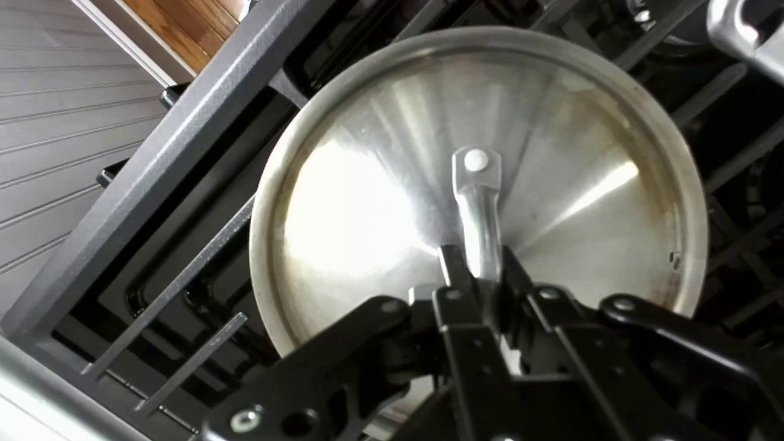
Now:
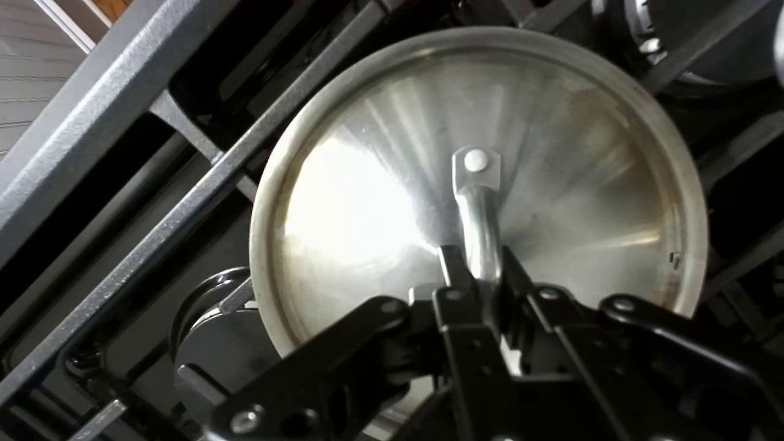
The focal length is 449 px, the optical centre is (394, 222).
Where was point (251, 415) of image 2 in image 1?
on the gripper
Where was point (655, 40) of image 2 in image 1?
[646, 12]
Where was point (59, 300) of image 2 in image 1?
[184, 242]
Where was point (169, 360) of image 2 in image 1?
hidden
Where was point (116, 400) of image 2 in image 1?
[240, 312]
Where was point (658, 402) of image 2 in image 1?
on the gripper
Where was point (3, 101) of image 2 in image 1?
[60, 92]
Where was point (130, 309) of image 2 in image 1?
[235, 249]
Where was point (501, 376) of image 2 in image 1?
on the gripper
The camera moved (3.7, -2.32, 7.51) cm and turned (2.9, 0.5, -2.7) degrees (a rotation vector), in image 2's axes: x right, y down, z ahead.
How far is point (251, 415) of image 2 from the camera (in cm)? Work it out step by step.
Same point in image 1: it moves with the camera, so can't triangulate
Depth by eye ~ 8.4 cm
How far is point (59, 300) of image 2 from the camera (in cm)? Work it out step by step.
Same point in image 1: (184, 242)
Lens distortion: small
With the camera's turn undone = (184, 242) rotated by (-2.9, -0.5, 2.7) degrees = (177, 255)
Shift in x = 177 - 59 = 118 px
Pixels from centre = 177 - 394 = -217 px
Depth = (focal length * move right - pixels from centre * move ahead) / shift = (449 * 3.7 - (-217) * 7.51) / 118 = (1661.3 - (-1629.67)) / 118 = 3290.97 / 118 = 27.9 cm
